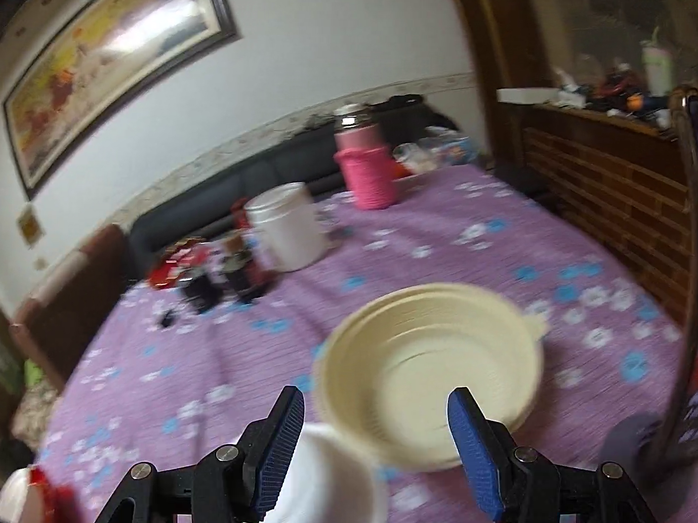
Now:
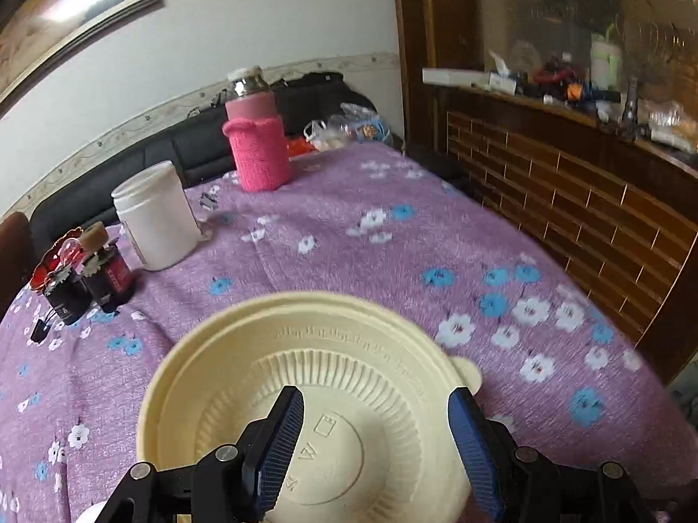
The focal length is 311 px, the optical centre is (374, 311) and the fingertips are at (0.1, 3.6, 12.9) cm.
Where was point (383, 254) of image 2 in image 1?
[484, 257]
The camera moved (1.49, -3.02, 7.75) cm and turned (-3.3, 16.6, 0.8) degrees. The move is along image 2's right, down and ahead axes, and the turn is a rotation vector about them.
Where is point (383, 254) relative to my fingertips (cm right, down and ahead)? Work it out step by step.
Same point in image 1: (484, 257)
Lens distortion: too large to triangulate
Estimated depth: about 26.3 cm
Right of the camera = (x - centre x) * depth / focal length = (383 - 374) * 26.3 / 311 = 0.8 cm
Down from the camera = (y - centre y) * depth / focal length = (254 - 311) * 26.3 / 311 = -4.8 cm
From the fingertips = (right, down, depth) - fingertips = (0.8, -4.8, 26.3) - (0.1, 3.6, 12.9) = (0.7, -8.4, 13.4) cm
Would closing now pinch that exact spot? no
